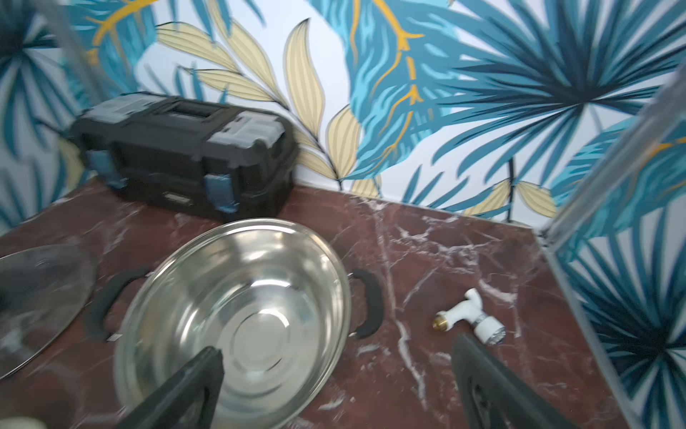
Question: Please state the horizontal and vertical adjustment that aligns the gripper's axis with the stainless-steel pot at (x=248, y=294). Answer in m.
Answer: It's 0.155 m to the left and 0.218 m down in the gripper's frame.

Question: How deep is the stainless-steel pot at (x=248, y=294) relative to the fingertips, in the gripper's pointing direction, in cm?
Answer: 25.0 cm forward.

